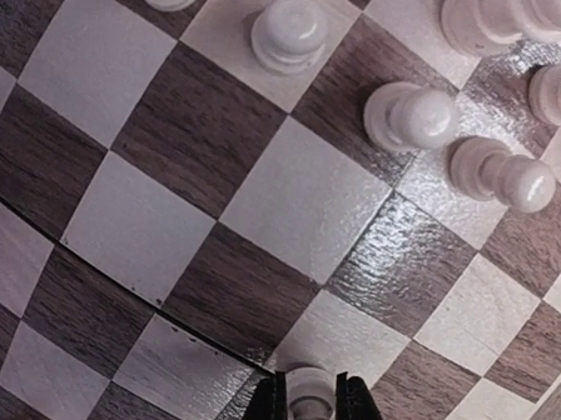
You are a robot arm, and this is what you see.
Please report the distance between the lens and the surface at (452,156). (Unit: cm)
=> 10.3 cm.
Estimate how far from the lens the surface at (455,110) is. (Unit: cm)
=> 7.4 cm.
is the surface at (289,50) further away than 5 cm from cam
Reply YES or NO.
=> YES.
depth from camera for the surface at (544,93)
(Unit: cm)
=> 9.4 cm.
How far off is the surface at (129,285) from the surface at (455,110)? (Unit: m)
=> 0.085 m.
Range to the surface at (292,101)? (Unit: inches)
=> 3.9 in.
